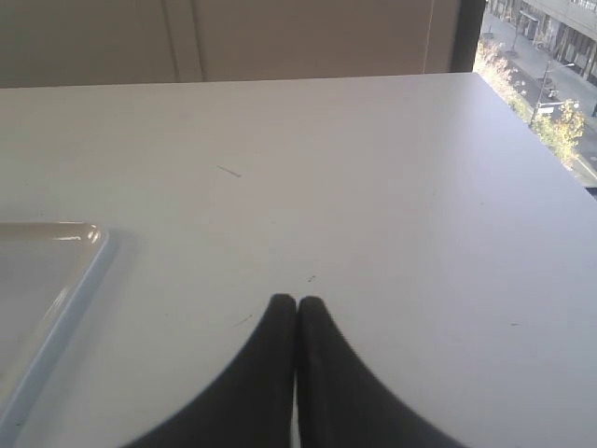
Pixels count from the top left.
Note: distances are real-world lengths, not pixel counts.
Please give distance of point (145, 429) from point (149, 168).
~0.288 meters
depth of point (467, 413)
About 0.241 meters from the camera.
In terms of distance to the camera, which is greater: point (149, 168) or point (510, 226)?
Point (149, 168) is the farther one.
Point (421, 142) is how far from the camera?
About 0.484 meters from the camera.
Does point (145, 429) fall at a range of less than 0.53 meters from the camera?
Yes
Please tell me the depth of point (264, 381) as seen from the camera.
I'd say 0.076 meters.
